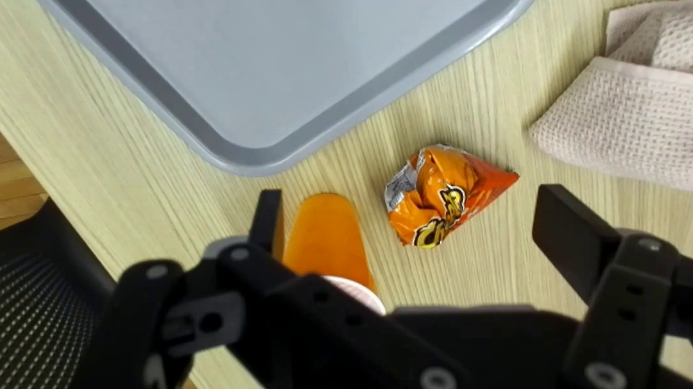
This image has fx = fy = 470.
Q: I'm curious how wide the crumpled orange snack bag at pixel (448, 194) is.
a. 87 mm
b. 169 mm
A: a. 87 mm
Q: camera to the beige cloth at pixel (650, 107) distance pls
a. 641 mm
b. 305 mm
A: b. 305 mm
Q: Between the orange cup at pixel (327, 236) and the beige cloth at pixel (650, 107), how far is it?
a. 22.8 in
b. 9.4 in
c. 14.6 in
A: b. 9.4 in
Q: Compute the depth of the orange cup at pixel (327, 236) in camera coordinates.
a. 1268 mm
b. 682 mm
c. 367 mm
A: c. 367 mm
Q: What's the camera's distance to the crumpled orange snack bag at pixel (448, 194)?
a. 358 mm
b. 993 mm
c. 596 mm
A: a. 358 mm
